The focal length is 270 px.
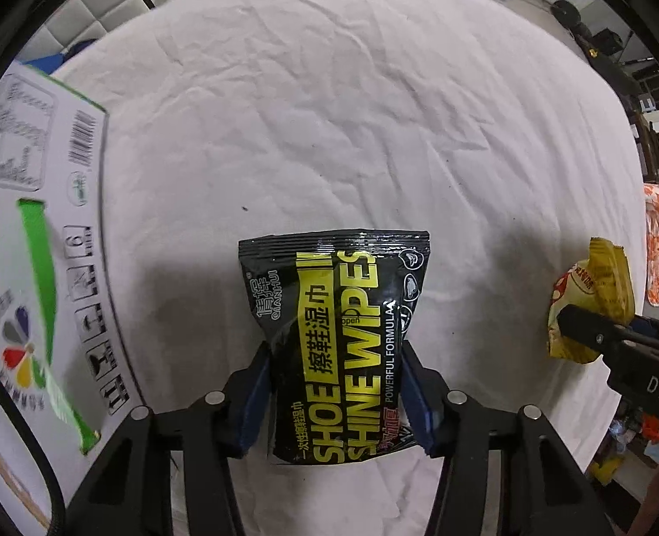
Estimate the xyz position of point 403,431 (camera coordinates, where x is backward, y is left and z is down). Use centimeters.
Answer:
(-9.4, -3.1, 6.9)

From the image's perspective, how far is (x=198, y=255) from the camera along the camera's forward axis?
10.5 centimetres

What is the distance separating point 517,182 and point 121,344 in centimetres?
21.7

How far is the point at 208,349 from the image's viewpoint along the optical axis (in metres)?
0.11

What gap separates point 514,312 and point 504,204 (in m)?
0.05

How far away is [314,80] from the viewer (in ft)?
0.32

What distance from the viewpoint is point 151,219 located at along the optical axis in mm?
105

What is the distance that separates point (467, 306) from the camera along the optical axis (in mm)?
104

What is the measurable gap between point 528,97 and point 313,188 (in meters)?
0.14

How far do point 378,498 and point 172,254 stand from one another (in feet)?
0.57

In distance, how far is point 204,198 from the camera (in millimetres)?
104

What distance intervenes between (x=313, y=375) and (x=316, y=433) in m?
0.03

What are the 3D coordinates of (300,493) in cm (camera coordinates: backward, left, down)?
(-11.0, 1.7, 12.6)

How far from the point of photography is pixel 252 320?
0.354ft

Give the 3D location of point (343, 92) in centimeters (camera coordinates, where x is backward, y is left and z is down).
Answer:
(-9.7, -0.6, -7.5)

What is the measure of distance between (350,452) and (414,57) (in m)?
0.18

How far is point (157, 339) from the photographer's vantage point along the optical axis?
0.349 ft

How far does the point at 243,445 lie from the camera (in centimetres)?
6.1
